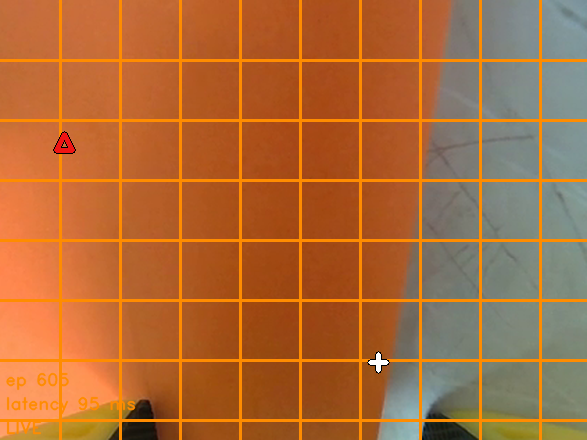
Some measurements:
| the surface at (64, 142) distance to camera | 0.085 meters. |
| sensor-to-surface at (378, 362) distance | 0.086 meters. |
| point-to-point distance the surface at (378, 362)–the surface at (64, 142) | 0.060 meters. |
